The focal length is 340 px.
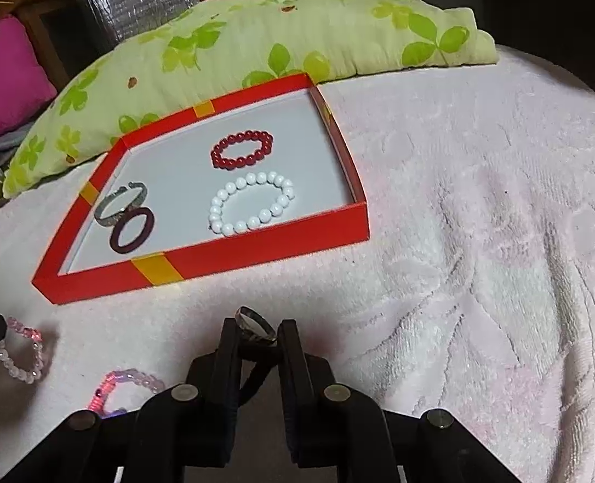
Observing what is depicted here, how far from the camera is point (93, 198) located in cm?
32.1

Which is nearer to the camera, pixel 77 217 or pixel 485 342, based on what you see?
pixel 485 342

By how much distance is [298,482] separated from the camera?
11.9 cm

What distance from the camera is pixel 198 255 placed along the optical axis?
200 millimetres

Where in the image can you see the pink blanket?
[497,248]

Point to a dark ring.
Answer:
(255,328)

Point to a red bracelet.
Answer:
(242,148)

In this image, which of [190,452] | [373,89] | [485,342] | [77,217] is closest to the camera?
[190,452]

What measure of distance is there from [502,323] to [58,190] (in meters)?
0.557

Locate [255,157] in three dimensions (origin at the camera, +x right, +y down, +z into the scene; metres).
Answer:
(-0.036, -0.074, 0.290)

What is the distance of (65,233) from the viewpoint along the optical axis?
0.268 meters

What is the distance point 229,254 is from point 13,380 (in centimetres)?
21.3

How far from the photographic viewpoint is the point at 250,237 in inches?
7.62

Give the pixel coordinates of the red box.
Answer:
(250, 249)

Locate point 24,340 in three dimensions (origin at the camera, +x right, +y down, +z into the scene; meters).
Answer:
(-0.231, 0.088, 0.210)

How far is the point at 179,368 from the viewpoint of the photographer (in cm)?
16.9

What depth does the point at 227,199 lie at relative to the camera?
264 mm

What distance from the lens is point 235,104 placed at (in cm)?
39.1

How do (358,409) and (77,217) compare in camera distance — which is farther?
(77,217)

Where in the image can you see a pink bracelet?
(23, 352)

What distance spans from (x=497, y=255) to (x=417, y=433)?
0.146 m

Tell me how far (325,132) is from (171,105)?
24.3cm
